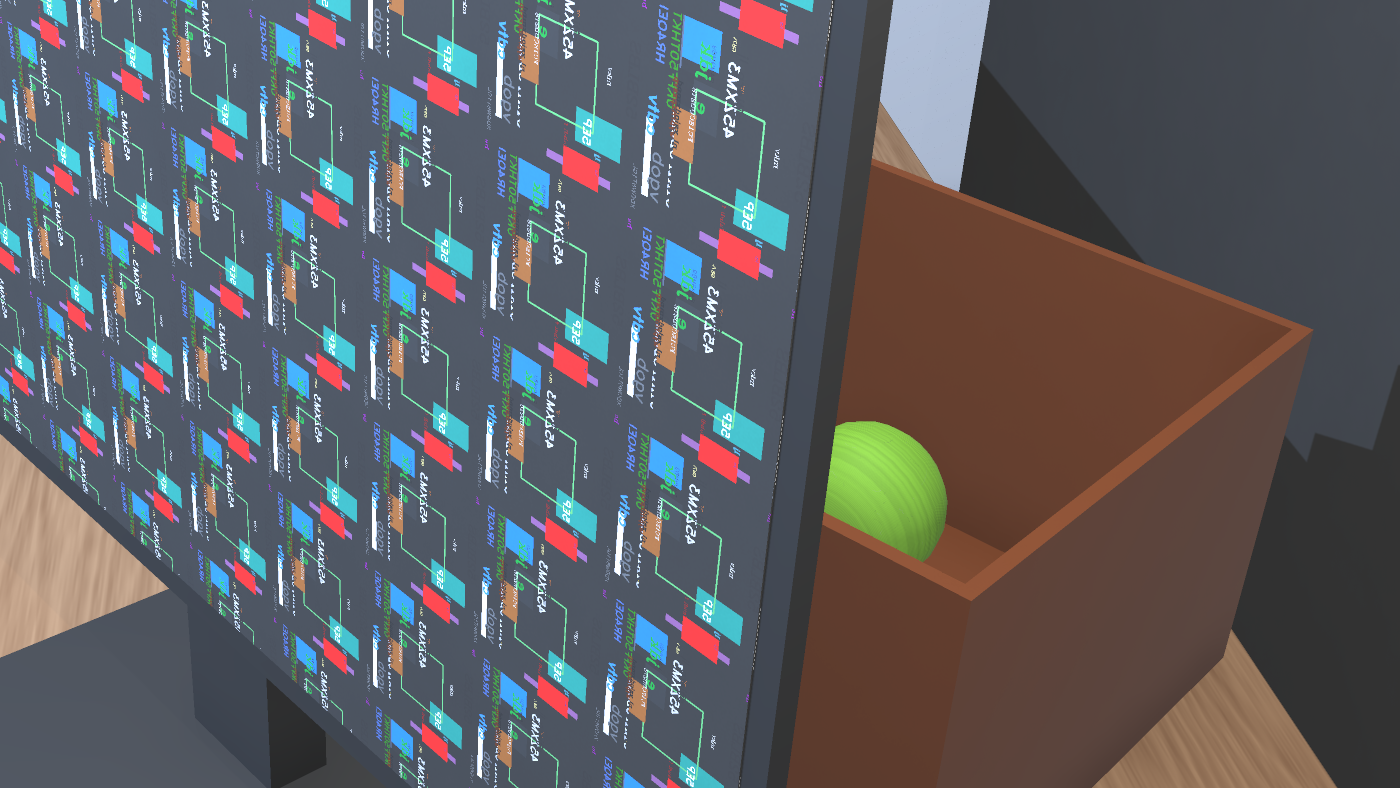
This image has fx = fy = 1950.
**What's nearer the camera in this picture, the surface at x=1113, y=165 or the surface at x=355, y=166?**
The surface at x=355, y=166.

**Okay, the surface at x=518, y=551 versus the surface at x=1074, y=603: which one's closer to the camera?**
The surface at x=518, y=551.

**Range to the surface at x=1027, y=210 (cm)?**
180.8 cm.

